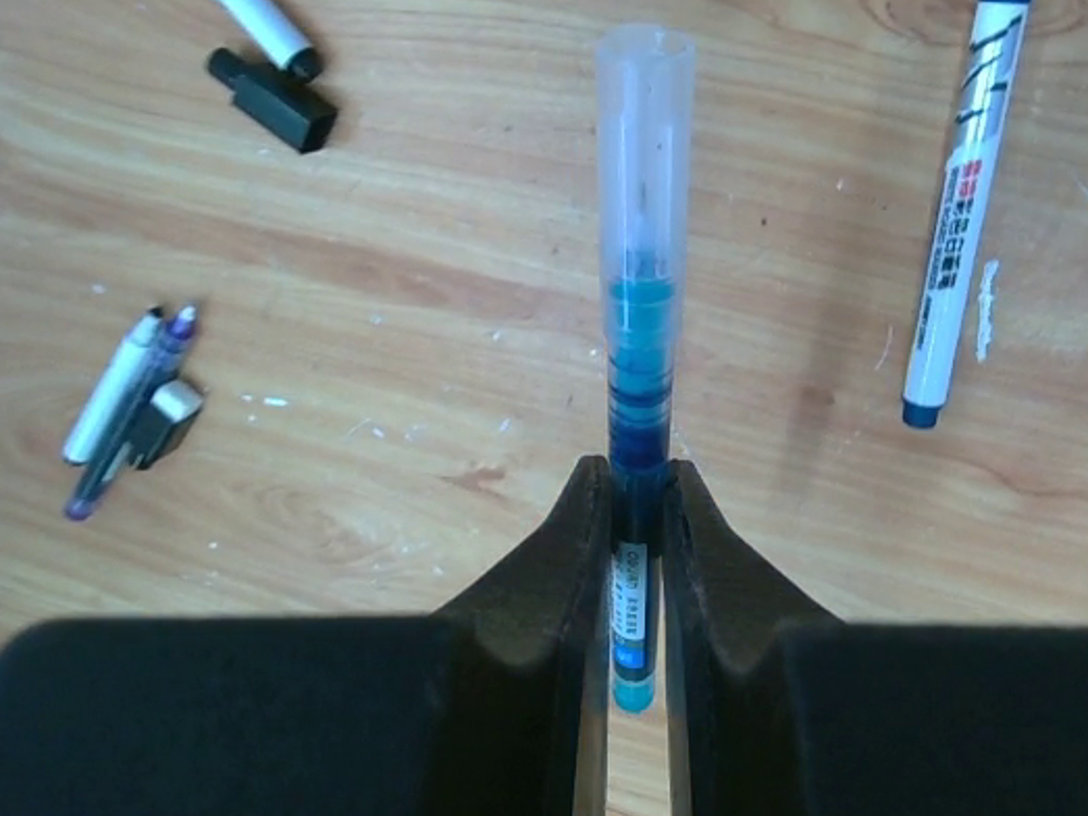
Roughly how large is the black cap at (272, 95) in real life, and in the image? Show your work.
True size: about 3.5 cm
Edges: (215, 52), (326, 136)
Apparent size = sqrt((326 - 215)^2 + (136 - 52)^2) = 139 px
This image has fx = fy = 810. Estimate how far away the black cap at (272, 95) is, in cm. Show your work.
Distance = focal length * true size / apparent size = 810 * 3.5 / 139 = 20.4 cm
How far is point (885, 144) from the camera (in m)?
0.189
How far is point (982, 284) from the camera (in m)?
0.196
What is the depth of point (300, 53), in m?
0.208
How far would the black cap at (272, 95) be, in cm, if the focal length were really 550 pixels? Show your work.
Distance = focal length * true size / apparent size = 550 * 3.5 / 139 = 13.8 cm
